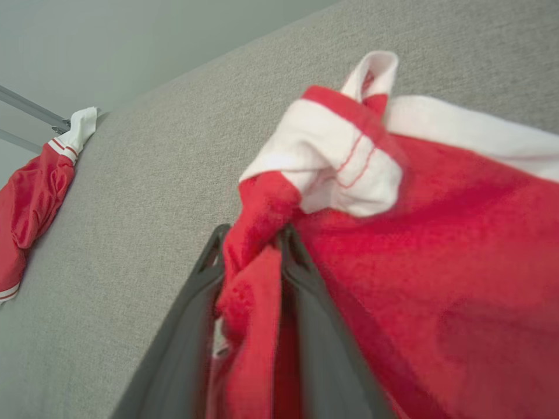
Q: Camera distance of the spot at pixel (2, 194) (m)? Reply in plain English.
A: The range from the camera to the spot at pixel (2, 194) is 0.340 meters.
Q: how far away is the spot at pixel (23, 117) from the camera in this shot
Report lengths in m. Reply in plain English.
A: The depth of the spot at pixel (23, 117) is 0.745 meters.
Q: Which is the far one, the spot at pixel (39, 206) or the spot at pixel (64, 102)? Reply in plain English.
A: Of the spot at pixel (39, 206) and the spot at pixel (64, 102), the one with the larger depth is the spot at pixel (64, 102).
